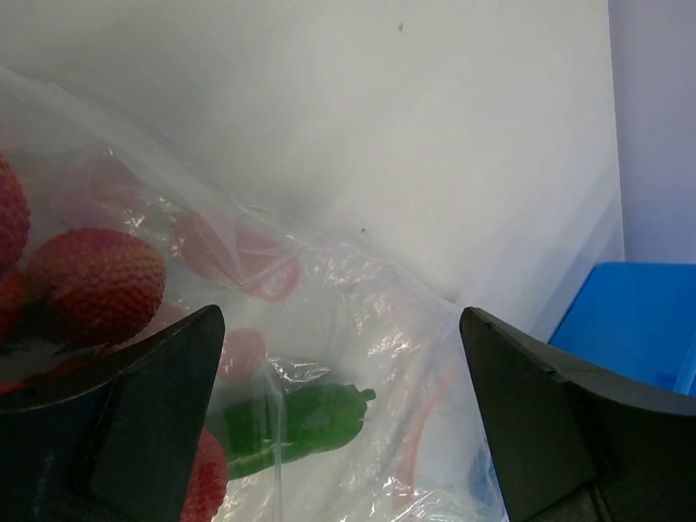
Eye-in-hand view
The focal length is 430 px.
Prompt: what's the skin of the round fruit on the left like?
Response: it's rough and bumpy, with lots of little raised points all over.

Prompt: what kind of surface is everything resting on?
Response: a plain white surface

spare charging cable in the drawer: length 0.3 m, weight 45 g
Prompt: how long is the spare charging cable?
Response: the spare charging cable is 0.3 m long.

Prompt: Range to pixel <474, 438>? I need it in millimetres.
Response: 379

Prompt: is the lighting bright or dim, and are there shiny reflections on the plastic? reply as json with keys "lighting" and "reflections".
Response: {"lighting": "dim", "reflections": true}

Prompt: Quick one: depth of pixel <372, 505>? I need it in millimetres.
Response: 290

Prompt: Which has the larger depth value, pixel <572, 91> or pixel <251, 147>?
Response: pixel <572, 91>

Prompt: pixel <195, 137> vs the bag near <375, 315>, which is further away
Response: bag near <375, 315>

